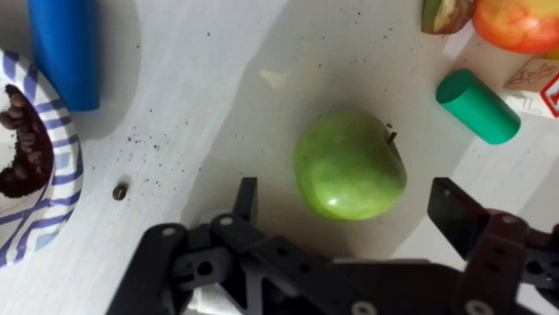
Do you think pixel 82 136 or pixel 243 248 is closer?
pixel 243 248

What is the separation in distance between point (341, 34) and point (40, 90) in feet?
0.570

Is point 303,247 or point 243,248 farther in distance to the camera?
point 303,247

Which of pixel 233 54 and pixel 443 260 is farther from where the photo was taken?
pixel 443 260

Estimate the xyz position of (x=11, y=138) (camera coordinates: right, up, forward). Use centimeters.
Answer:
(-16.3, 1.2, 19.3)

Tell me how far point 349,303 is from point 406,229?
0.750 ft

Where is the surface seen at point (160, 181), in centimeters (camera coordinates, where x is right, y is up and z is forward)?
(-8.4, -1.6, 22.2)

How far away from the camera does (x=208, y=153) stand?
0.727 ft

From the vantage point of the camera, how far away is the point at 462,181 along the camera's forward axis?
0.889 ft

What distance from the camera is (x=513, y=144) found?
0.269 m

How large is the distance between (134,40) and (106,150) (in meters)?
0.073

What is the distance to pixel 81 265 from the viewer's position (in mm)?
232

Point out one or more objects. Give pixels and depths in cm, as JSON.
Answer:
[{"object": "green cylinder", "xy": [478, 107], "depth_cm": 22.1}, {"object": "tabletop", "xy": [196, 65], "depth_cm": 20.1}, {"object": "green apple", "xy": [349, 163], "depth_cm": 19.0}, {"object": "blue cylinder", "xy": [66, 57], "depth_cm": 16.4}, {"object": "striped bowl", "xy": [66, 144], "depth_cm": 16.9}]

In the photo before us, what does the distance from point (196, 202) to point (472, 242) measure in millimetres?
173

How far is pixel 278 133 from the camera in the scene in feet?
0.742

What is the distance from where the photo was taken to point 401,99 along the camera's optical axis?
23.5 centimetres

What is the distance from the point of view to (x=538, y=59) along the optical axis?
241 mm

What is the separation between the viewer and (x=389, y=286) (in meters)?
0.087
